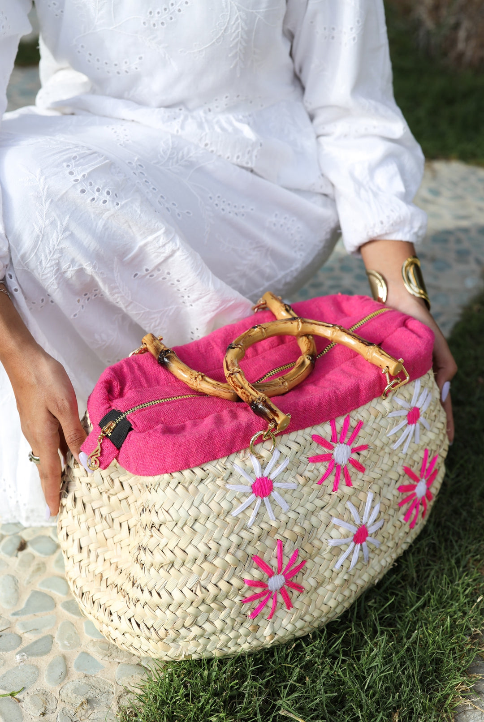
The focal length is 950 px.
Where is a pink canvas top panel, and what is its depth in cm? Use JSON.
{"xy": [230, 419], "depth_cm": 82.8}
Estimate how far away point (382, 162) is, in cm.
106.0
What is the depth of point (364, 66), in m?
1.061
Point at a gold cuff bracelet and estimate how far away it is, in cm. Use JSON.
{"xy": [408, 281], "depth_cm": 102.7}
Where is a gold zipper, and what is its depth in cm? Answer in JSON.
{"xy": [154, 401], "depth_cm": 84.1}
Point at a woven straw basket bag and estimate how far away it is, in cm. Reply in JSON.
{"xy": [254, 511], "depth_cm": 81.9}
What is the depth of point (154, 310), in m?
0.984
